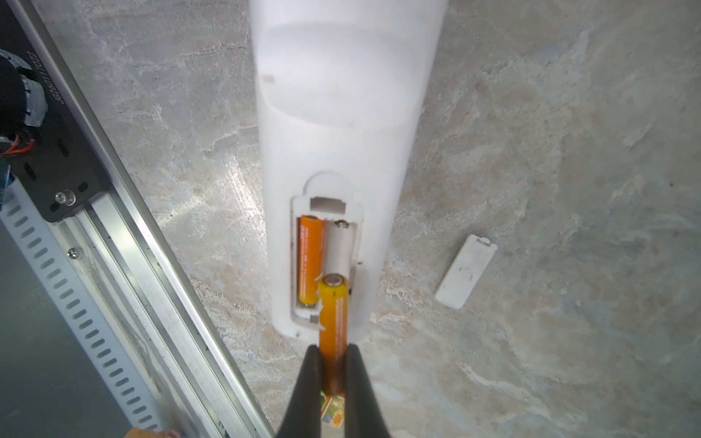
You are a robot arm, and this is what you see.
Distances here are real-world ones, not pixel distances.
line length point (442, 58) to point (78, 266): 0.370 m
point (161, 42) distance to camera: 0.205 m
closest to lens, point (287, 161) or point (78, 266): point (287, 161)
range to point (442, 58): 0.189 m
